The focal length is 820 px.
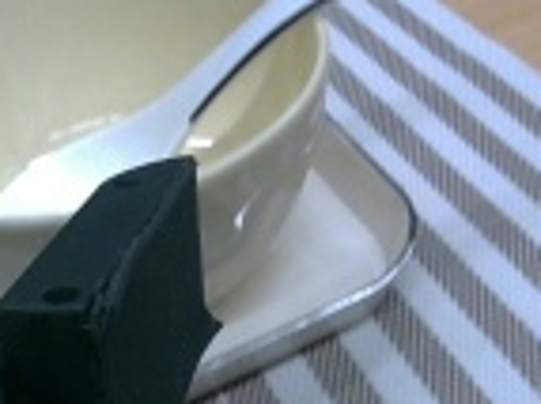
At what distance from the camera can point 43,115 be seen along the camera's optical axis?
0.265m

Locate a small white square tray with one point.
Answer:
(327, 258)

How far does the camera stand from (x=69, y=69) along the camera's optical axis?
265 millimetres

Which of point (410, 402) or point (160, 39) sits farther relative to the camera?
point (160, 39)

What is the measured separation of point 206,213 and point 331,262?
0.221ft

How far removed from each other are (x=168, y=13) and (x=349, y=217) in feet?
0.276

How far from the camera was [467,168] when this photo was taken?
0.882ft

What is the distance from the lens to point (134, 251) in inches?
3.30

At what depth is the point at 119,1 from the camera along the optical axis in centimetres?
25.9

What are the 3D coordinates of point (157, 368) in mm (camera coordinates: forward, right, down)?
(87, -11, 17)

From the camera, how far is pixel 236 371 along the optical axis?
209 mm

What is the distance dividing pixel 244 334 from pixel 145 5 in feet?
0.352

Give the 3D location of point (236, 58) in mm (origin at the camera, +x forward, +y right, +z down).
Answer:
(225, -9, -39)

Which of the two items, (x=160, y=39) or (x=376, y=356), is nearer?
(x=376, y=356)

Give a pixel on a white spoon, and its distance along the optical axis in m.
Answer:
(194, 84), 0.235 m

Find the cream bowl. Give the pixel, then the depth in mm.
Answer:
(73,103), 268 mm

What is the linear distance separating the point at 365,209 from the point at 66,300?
179mm

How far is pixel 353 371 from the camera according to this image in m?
0.213

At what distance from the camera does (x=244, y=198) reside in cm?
18.8

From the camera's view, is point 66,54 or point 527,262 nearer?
point 527,262
